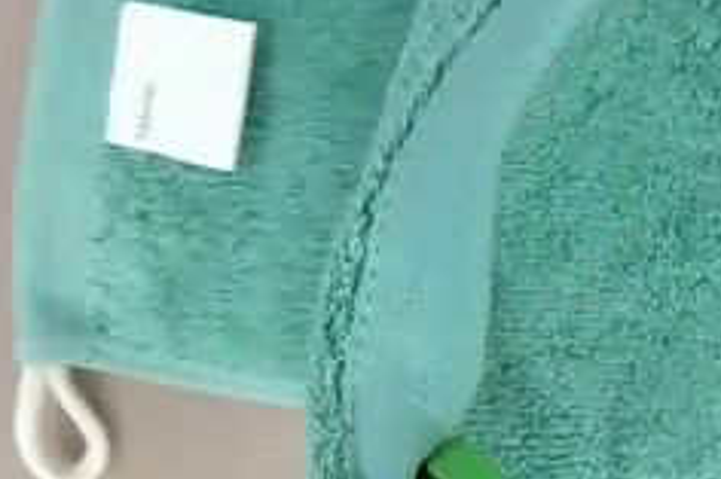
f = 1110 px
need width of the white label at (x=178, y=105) It's about 3.0cm across.
